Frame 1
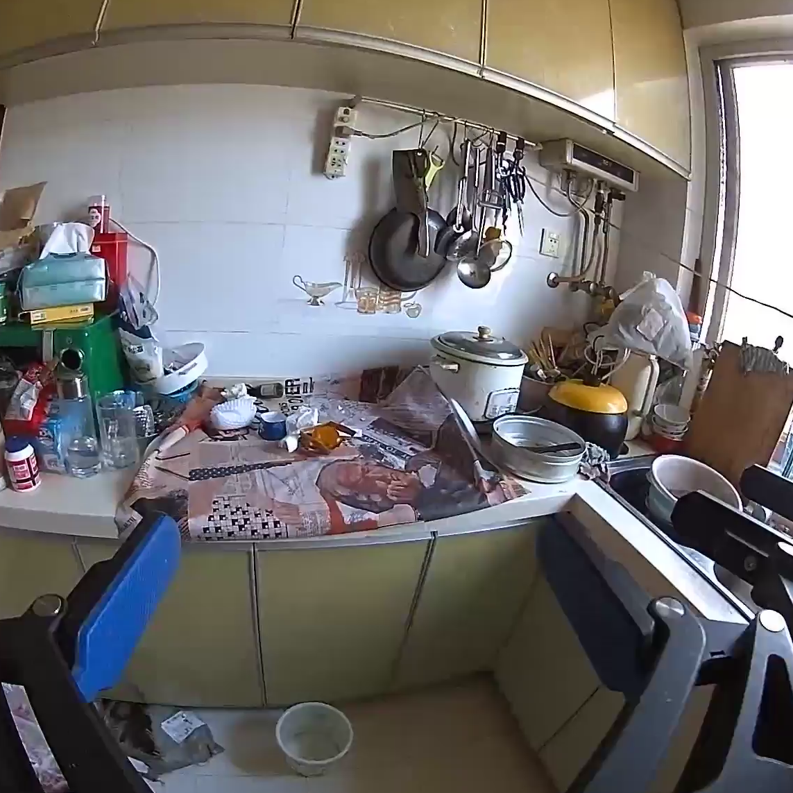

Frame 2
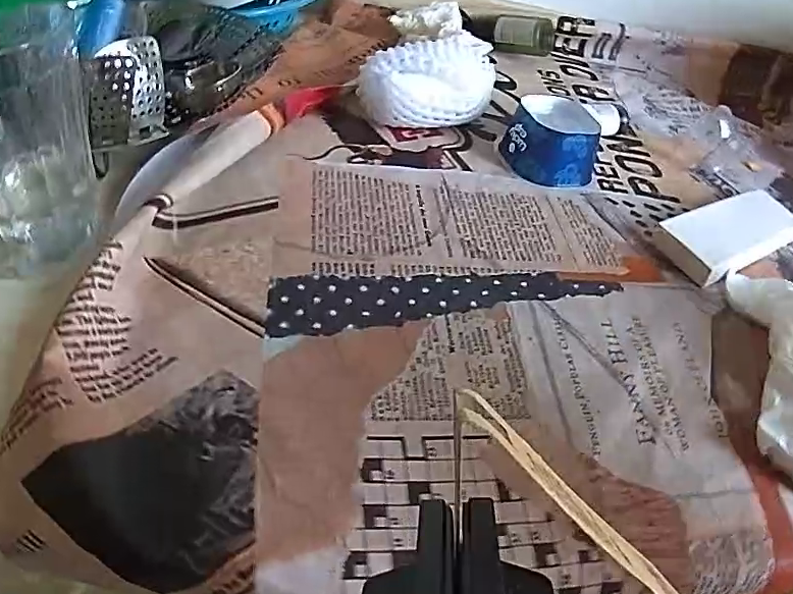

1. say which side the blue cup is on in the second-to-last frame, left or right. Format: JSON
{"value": "left"}
